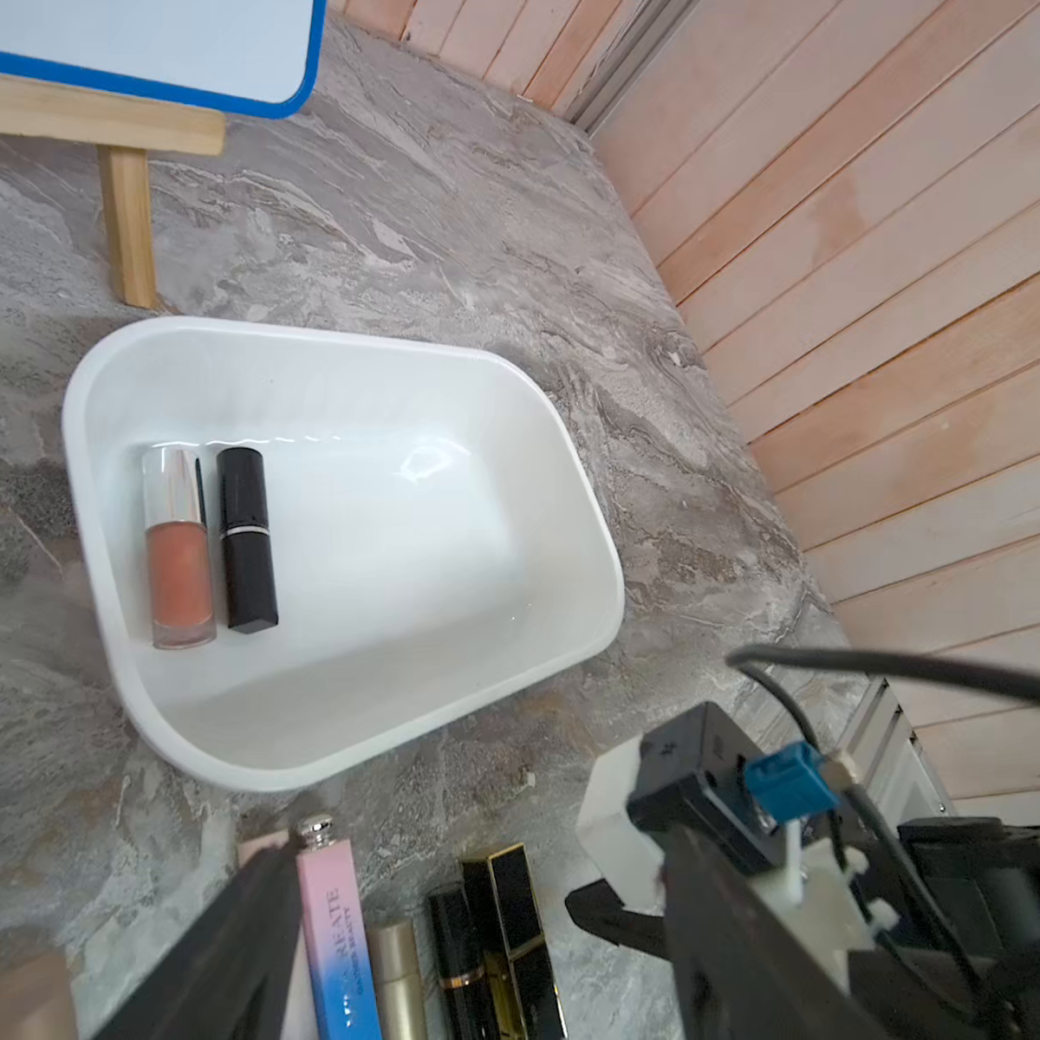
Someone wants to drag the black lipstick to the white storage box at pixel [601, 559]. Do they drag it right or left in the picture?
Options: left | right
right

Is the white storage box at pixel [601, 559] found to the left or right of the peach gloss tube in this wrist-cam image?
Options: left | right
right

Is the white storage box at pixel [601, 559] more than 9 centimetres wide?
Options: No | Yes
Yes

